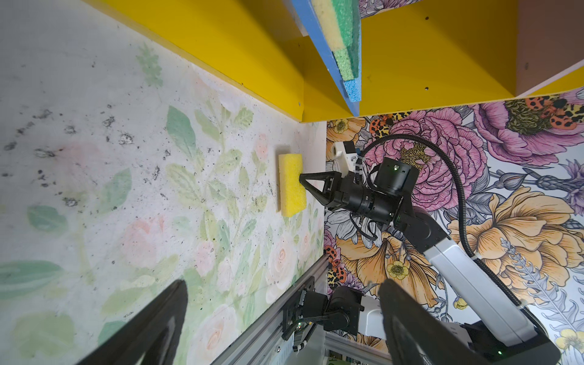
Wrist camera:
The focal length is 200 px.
Operator: What's the depth of pixel 321,332 in this frame? No need to be exact.
Robot: 0.72 metres
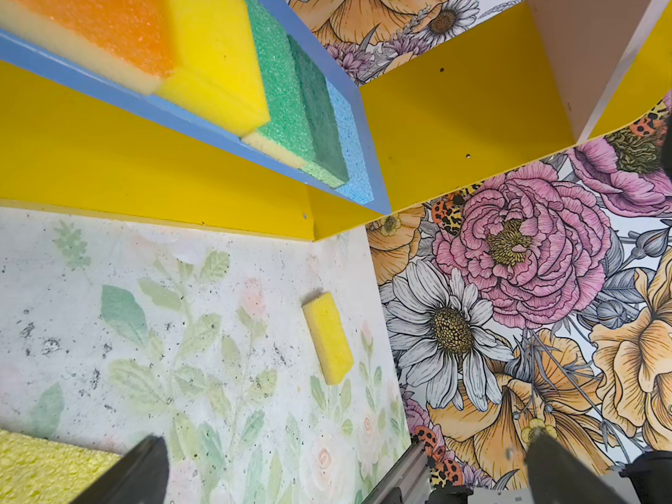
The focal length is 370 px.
Operator: What's the depth of pixel 52,26 in this frame? No need to be exact.
Robot: 0.14 metres
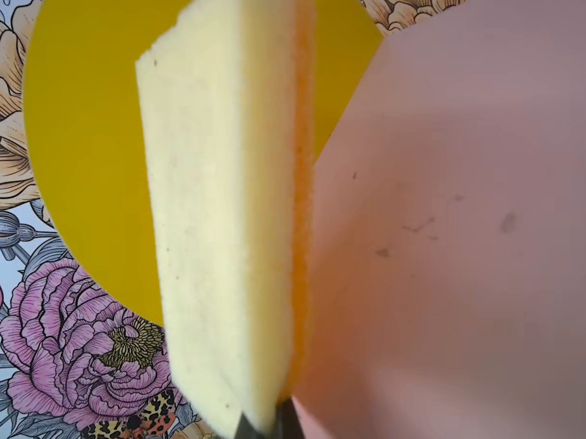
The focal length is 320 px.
Operator: What's the depth of pixel 128,142 in this frame? No need to be exact.
Robot: 0.13 metres
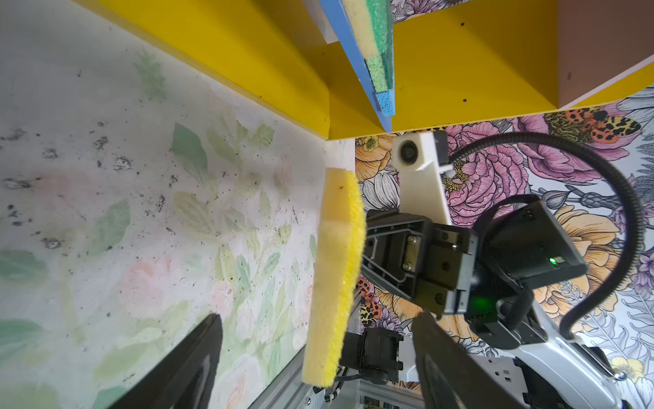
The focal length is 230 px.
Operator: What's the depth of pixel 205,93 in this frame? No need to be exact.
Robot: 0.22 metres
